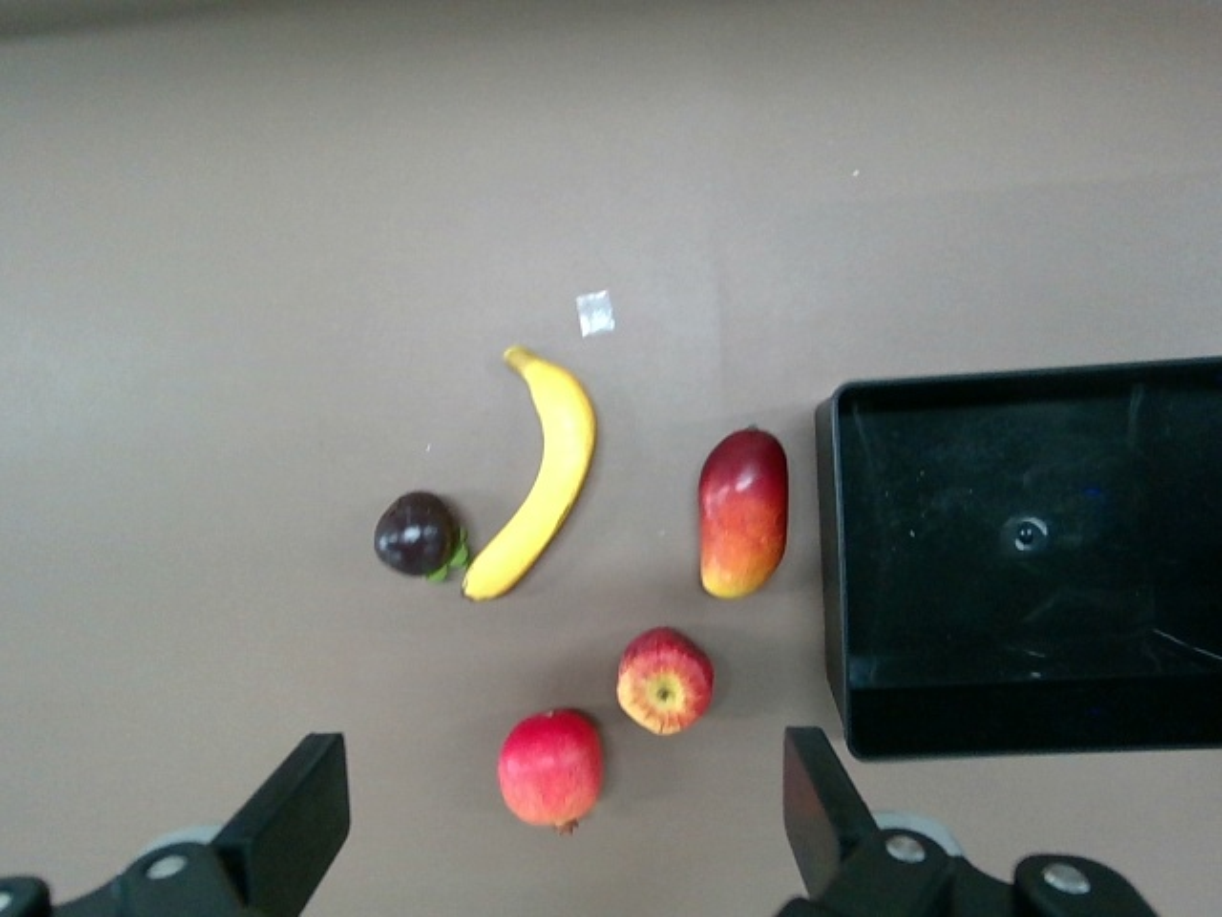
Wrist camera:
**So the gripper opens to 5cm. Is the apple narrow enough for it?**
No

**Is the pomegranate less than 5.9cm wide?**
No

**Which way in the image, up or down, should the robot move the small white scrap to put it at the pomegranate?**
down

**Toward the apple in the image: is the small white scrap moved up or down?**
down

